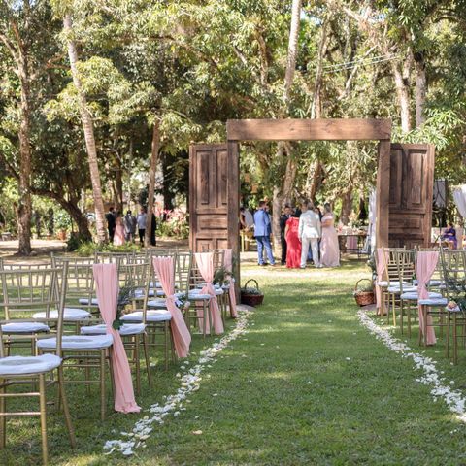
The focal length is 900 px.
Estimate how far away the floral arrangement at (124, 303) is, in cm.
644.3
